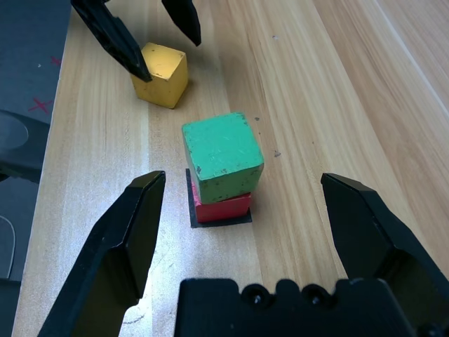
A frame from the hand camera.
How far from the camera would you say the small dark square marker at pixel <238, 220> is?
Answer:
22.9cm from the camera.
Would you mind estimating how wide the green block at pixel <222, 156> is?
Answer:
It's about 4.5cm across.
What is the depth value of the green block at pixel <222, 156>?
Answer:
Roughly 16.9cm from the viewpoint.
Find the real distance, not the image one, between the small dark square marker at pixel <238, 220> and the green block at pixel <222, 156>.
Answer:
~7.9cm
